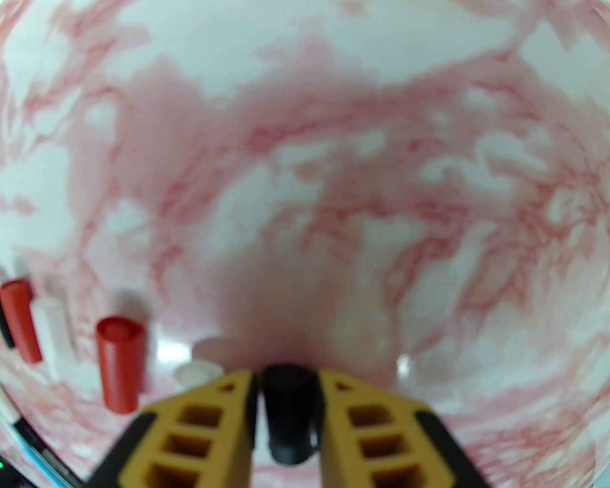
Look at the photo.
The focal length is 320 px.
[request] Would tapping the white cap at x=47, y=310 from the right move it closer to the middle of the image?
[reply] no
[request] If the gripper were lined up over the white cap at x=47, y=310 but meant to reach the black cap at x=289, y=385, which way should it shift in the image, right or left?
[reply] right
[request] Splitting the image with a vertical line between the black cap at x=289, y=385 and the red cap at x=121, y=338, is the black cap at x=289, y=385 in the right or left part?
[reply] right
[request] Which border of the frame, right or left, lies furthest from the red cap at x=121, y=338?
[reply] right
